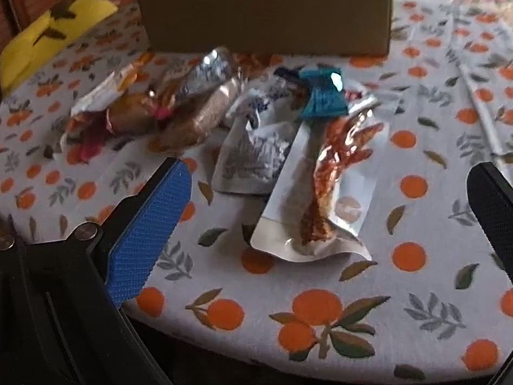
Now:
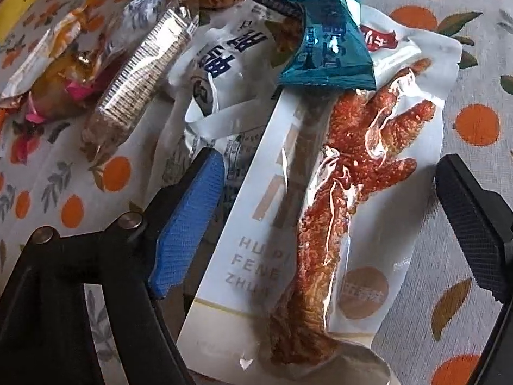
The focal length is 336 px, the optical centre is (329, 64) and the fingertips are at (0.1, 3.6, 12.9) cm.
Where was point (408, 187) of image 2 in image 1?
[369, 162]
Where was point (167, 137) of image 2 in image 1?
[230, 141]
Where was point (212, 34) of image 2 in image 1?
[253, 92]
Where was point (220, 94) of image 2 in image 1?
[262, 121]
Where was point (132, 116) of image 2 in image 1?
[210, 129]
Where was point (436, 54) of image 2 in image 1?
[385, 100]
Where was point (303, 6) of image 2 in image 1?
[309, 80]
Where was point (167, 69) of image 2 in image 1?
[228, 107]
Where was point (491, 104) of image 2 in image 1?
[411, 130]
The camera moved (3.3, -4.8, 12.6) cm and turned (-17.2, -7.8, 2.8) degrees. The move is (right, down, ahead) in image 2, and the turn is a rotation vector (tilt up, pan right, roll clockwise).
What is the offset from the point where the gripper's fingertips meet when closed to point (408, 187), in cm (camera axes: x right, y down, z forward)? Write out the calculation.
Same point in image 1: (369, 162)
Lens distortion: small
Corrected for the turn = (369, 162) rotated by (17.2, 7.8, -2.8) degrees = (416, 56)
Disparity in y = 56 - 187 = -131 px
Pixels from centre = 56 - 64 = -8 px
Depth = (focal length × move down - pixels from centre × move ahead) / disparity = (336 × (-4.8) - (-8) × 12.6) / (-131) = (-1612.8 - (-100.8)) / (-131) = -1512 / (-131) = 11.5 cm
Right of the camera ≈ 2.9 cm
Down from the camera ≈ 4.5 cm
Offset = (right, down, depth) - fingertips = (2.9, 4.5, 11.5) - (0.1, 3.6, 12.9) = (2.8, 0.9, -1.4) cm
Would the fingertips close on that exact spot? maybe
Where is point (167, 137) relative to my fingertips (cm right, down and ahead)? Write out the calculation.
Same point in image 1: (230, 141)
Lens distortion: too large to triangulate
Depth ≈ 13.7 cm
Right of the camera ≈ -7.3 cm
Down from the camera ≈ 3.3 cm
Offset = (right, down, depth) - fingertips = (-7.3, 3.3, 13.7) - (0.1, 3.6, 12.9) = (-7.4, -0.3, 0.8) cm
Would the fingertips close on that exact spot? no
